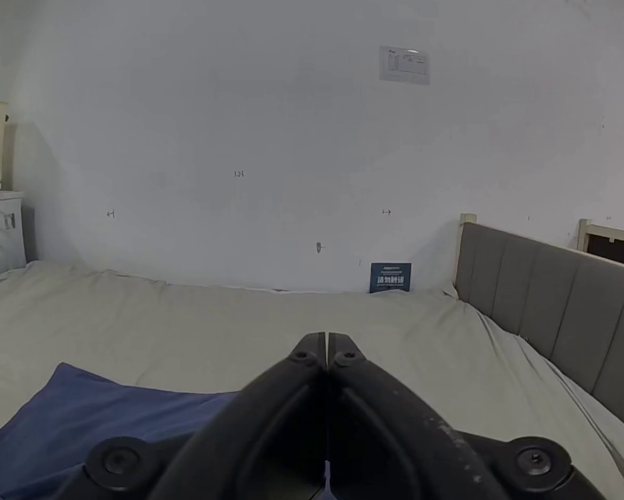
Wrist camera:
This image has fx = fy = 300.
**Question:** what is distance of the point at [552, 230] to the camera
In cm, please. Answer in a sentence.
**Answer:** The point at [552, 230] appears at a camera distance of 120.5 cm.

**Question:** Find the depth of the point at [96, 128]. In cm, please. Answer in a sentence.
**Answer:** From where the picture was taken, the point at [96, 128] is about 112.1 cm away.

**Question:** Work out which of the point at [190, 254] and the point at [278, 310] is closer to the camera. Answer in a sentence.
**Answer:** Of the point at [190, 254] and the point at [278, 310], the shallower in depth is the point at [278, 310].

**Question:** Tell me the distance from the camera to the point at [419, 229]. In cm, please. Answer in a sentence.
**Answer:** The point at [419, 229] appears at a camera distance of 120.9 cm.

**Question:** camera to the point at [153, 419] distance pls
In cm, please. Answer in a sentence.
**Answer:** The z-distance from the camera to the point at [153, 419] is 45.8 cm.

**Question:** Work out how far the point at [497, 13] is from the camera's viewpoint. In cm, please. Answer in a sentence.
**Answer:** The point at [497, 13] has a depth from the camera of 96.4 cm.

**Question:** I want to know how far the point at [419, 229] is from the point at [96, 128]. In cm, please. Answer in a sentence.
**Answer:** The point at [96, 128] lies at a distance from the point at [419, 229] of about 158.4 cm.

